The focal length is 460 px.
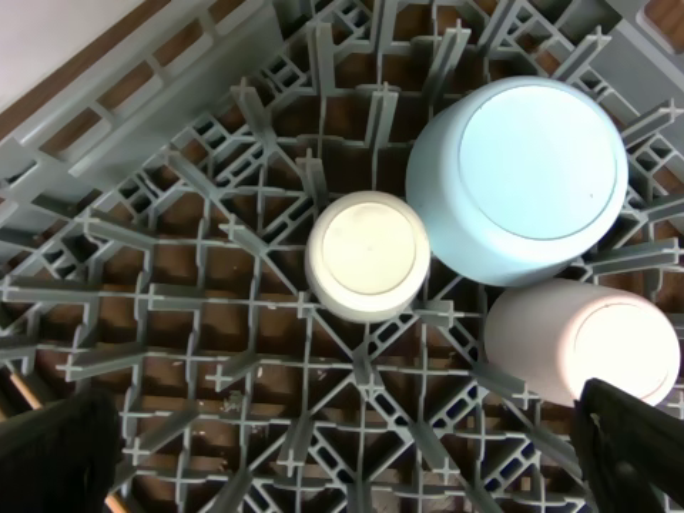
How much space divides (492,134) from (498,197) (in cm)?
3.2

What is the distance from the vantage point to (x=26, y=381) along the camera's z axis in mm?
307

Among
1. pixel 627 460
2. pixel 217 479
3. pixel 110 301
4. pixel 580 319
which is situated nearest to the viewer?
pixel 627 460

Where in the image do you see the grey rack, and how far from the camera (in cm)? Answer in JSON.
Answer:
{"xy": [171, 285], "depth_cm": 32.2}

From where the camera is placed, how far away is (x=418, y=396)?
30.6cm

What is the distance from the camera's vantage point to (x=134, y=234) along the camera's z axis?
0.291m

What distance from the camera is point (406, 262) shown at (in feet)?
0.721

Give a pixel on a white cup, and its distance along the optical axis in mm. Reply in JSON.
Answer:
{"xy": [368, 255], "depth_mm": 219}

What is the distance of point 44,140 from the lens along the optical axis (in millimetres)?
248

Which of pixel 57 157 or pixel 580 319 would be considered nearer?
pixel 580 319

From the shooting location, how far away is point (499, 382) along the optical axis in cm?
26.2

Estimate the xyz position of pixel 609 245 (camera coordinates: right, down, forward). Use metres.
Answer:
(0.180, -0.007, 0.312)

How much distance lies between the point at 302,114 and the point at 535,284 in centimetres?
19.4

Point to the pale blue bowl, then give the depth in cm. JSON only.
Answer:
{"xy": [516, 180], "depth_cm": 23.1}

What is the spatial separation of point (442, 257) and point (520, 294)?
5.1cm

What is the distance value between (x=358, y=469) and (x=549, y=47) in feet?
1.053

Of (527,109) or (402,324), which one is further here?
(402,324)

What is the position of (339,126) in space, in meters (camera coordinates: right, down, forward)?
(-0.001, -0.094, 0.331)

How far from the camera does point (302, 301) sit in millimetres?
304

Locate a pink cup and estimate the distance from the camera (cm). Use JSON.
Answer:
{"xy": [582, 346], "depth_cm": 21.9}

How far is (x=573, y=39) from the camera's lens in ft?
1.072
